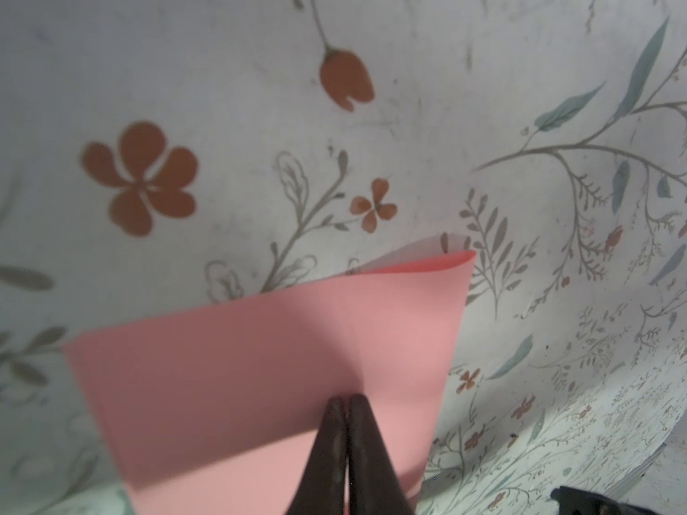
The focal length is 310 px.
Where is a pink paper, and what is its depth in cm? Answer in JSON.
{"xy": [210, 386], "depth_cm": 7.2}
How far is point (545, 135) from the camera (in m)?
0.090
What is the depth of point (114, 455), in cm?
6.8
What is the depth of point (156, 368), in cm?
6.4
